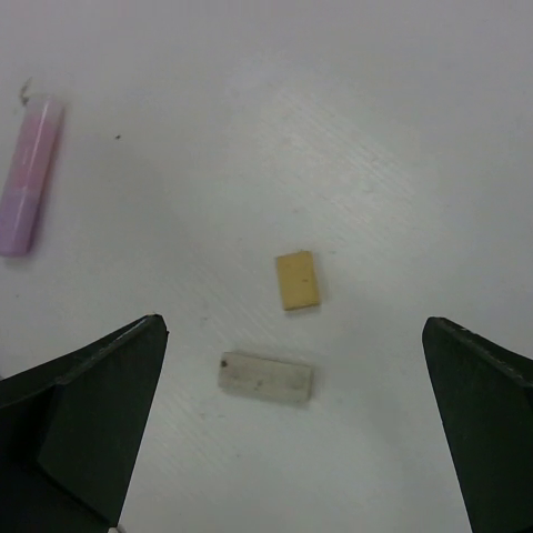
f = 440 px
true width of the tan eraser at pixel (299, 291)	0.022 meters
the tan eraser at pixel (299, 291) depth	0.256 meters
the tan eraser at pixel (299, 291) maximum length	0.032 meters
